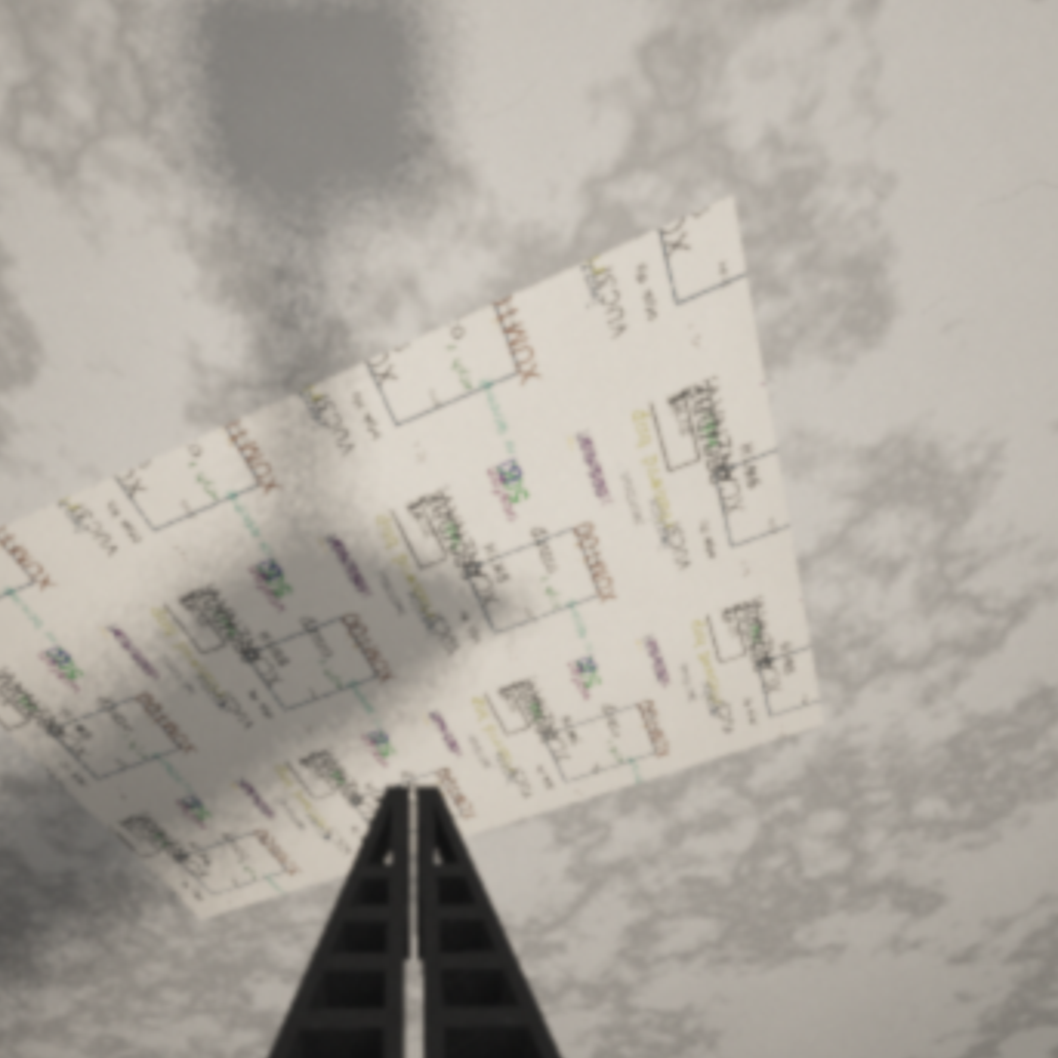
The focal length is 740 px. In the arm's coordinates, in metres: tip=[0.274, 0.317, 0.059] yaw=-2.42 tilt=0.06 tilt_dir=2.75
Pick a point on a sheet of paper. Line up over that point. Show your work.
Sheet of paper: at (408, 584)
Going straight down, the gripper lands at: (402, 538)
Error right in the image ≈ 0.002 m
Error up in the image ≈ -0.018 m
Image right, in the arm's axes = (cos(yaw), sin(yaw)) = (cos(-2.42), sin(-2.42)) = (-0.751, -0.661)
Image up, in the arm's axes = (-sin(yaw), cos(yaw)) = (0.661, -0.751)
Move = error right * image right + error up * image up = 0.002 * (-0.751, -0.661) + (-0.018) * (0.661, -0.751) = (-0.013, 0.012) m
New position = tip + move = (0.274, 0.317) + (-0.013, 0.012) = (0.261, 0.329) m
Distance to move = sqrt((-0.013)^2 + 0.012^2) = 0.018 m
Lined up before moving (within 0.02 m)? 0.018 < 0.02, so yes
